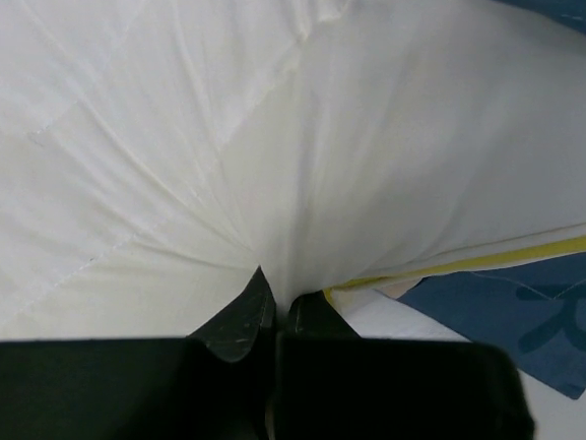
In camera coordinates, the spot at (x=110, y=164) has a depth of 26 centimetres.
Relative to the camera, the spot at (x=469, y=351) sits at a depth of 3 centimetres.
The spot at (x=414, y=191) is at a depth of 21 centimetres.
